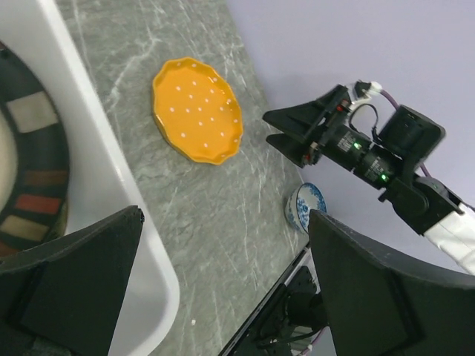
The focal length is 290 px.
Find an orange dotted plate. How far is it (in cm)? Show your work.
Pixel: (197, 109)
Edge pixels: (165, 62), (226, 158)
Size in the image = √((226 - 165)² + (158 - 62)²) = 114 px
Actual size ≈ 19.2 cm
Depth = focal length · actual size / size in the image = 290 · 19.2 / 114 = 48.8 cm
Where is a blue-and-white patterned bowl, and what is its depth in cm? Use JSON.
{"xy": [306, 198], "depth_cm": 67.0}
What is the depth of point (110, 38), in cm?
44.1
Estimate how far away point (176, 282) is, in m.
0.249
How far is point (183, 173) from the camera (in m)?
0.484
